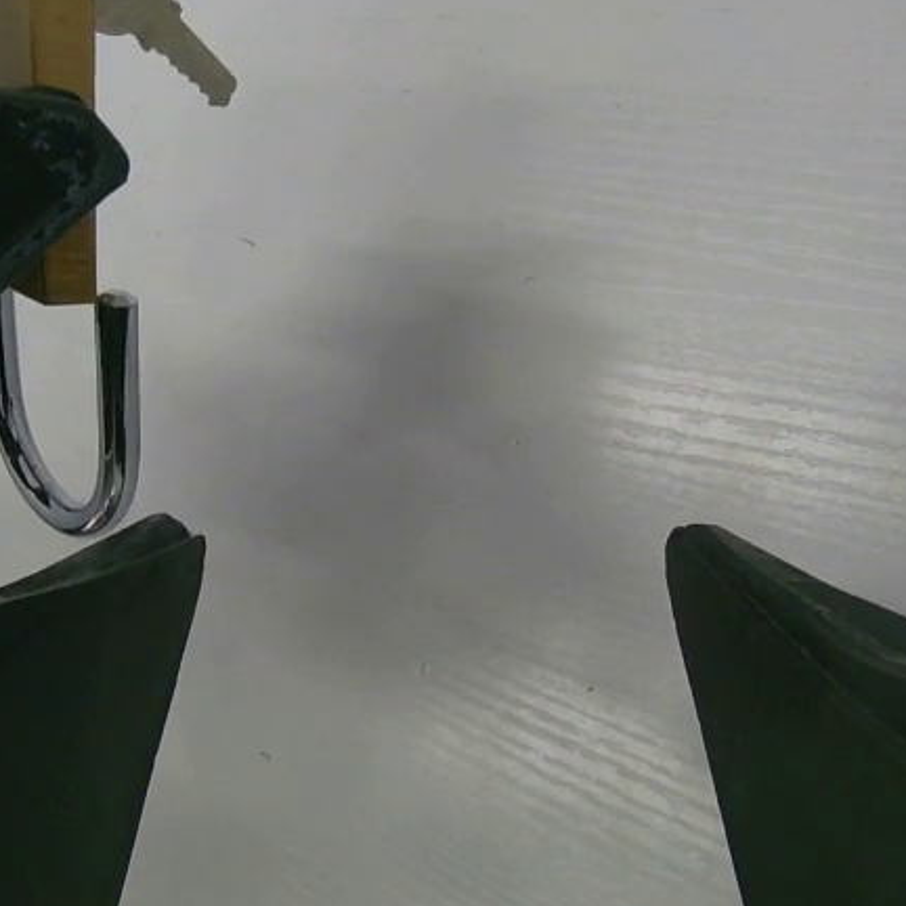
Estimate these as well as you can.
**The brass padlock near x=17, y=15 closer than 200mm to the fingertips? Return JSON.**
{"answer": true}

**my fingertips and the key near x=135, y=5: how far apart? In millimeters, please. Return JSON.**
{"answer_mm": 107}

